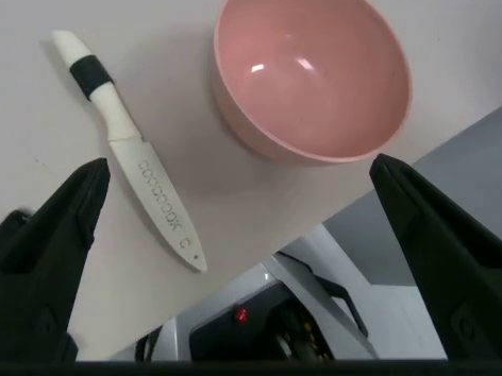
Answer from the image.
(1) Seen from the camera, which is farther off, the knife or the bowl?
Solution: the bowl
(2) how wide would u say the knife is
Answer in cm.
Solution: 2.7 cm
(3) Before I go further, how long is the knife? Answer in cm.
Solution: 20.7 cm
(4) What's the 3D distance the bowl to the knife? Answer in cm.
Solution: 16.8 cm
